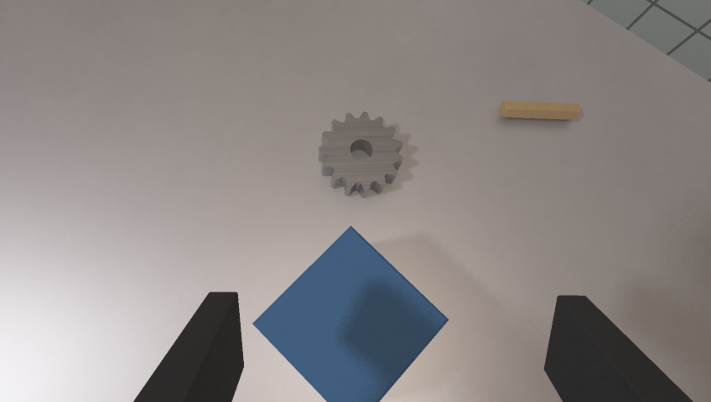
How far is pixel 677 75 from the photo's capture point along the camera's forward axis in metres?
0.24

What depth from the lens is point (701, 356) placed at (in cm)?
19.9

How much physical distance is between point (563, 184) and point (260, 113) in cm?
15.2

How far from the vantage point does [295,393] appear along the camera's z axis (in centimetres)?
18.0

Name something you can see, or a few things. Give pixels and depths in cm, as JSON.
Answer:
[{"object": "block", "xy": [351, 322], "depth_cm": 14.5}, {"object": "gear", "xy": [365, 141], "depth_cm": 20.4}]

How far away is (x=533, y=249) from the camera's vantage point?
0.21 m

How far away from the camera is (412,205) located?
0.21m

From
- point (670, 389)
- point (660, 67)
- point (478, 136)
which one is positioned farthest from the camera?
point (660, 67)

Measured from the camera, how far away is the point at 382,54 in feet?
0.76

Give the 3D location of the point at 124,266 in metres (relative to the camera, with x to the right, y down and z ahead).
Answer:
(-0.098, 0.028, 0.188)

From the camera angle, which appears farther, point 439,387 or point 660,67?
point 660,67

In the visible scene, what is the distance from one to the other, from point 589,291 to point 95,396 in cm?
21.4

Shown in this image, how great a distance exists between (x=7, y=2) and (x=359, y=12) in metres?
0.17

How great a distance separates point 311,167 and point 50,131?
0.12 m

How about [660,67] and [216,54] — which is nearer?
[216,54]

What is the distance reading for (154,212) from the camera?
0.644 ft

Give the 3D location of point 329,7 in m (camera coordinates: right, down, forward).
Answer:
(-0.014, -0.103, 0.236)

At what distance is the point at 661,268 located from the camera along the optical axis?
0.21 m
